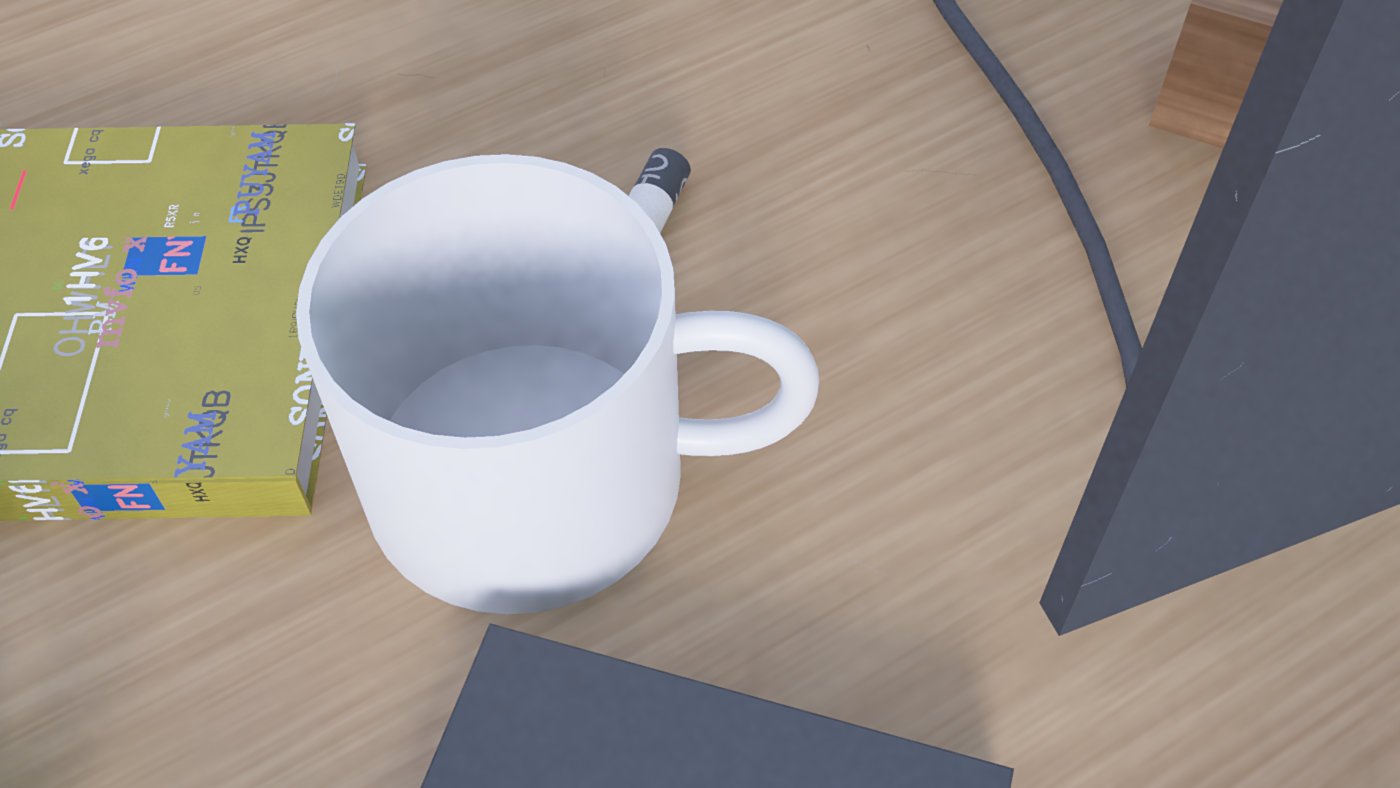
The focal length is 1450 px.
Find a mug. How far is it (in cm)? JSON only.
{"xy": [514, 347], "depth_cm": 43.6}
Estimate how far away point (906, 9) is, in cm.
52.8
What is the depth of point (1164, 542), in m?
0.27
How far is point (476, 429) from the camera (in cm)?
41.9
